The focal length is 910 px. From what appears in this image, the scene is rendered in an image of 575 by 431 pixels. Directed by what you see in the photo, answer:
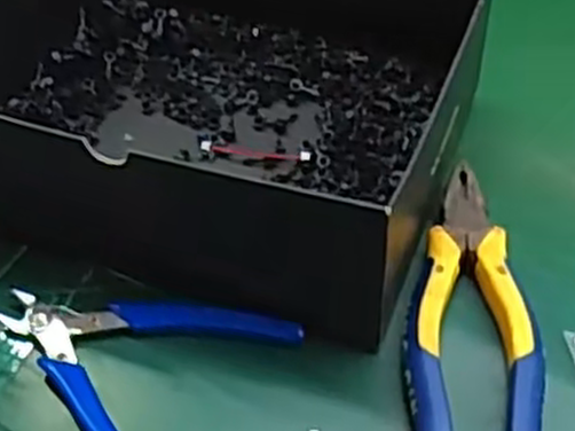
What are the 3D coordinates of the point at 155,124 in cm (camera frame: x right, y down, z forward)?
(-7.2, -5.0, 49.1)

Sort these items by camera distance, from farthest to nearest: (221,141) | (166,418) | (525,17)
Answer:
(525,17) → (221,141) → (166,418)

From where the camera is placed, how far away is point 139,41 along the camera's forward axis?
0.53 m

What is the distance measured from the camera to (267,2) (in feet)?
1.67

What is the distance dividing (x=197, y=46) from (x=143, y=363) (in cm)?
20.7

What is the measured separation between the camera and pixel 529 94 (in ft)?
3.22

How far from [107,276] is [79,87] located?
130mm

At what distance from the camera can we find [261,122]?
1.609ft

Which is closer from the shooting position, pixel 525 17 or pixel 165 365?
pixel 165 365

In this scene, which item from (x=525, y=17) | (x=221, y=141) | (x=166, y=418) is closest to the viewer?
(x=166, y=418)

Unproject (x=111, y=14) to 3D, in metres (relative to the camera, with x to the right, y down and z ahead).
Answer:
(-0.104, -0.119, 0.531)

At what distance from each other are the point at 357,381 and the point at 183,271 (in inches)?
3.98

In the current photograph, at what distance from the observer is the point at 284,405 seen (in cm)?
38.2

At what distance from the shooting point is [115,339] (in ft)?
1.32

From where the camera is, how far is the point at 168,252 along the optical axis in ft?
1.43

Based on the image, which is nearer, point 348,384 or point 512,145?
point 348,384

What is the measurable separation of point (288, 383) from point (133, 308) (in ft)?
0.27

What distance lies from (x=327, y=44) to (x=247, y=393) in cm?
21.5

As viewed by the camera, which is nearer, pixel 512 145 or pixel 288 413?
pixel 288 413

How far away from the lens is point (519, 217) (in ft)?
3.36

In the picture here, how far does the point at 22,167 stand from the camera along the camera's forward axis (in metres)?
0.44

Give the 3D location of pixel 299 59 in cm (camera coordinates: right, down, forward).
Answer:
(0.7, -8.7, 50.6)

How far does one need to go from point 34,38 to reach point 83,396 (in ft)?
0.72
